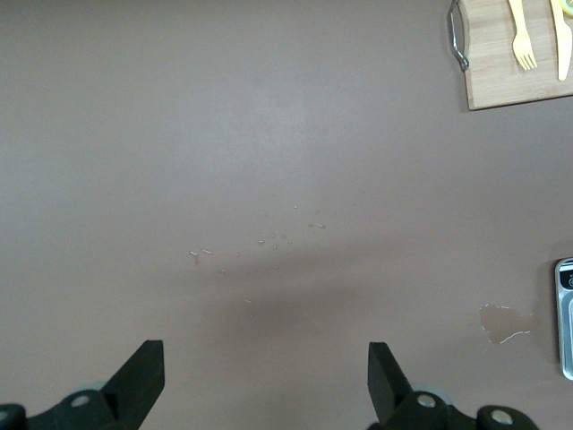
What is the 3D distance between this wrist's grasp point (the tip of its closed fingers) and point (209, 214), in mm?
397

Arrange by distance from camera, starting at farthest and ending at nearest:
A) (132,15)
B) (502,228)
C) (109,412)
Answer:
(502,228) → (132,15) → (109,412)

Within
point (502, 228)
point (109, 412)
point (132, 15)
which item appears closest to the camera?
point (109, 412)

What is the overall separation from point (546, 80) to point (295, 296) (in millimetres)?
508

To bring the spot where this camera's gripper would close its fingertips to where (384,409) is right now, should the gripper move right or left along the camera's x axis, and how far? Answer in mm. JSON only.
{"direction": "right", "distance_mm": 45}

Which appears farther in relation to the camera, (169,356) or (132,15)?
(169,356)

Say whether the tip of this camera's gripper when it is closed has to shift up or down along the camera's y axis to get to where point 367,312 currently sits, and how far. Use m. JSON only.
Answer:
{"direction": "down", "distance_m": 0.088}

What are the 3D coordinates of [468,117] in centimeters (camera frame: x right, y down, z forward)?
(27.7, -15.6, 53.2)

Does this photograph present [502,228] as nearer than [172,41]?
No

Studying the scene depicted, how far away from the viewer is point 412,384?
0.57 meters

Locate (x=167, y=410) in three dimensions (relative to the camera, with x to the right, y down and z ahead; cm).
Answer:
(-20.1, 31.7, 56.9)

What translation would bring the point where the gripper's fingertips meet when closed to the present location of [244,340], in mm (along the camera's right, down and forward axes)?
(-61, 135, 396)

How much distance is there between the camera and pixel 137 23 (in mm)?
506

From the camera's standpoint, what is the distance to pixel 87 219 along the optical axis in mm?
534

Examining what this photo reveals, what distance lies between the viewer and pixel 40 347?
0.55m

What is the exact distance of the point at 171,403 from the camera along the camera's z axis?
22.36 inches

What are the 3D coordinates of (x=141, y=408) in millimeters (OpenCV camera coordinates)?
(-54, 70, 127)

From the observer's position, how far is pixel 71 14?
19.81 inches

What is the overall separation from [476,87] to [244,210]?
15.75 inches

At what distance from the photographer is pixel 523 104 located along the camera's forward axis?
532mm

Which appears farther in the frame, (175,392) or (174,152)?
(175,392)

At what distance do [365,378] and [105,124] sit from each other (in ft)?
1.89

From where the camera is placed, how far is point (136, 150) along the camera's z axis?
0.53 meters

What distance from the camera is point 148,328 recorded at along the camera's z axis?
554 millimetres

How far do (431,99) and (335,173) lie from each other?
185 mm

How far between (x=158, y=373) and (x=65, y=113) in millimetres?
517

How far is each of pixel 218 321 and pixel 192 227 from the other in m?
0.15
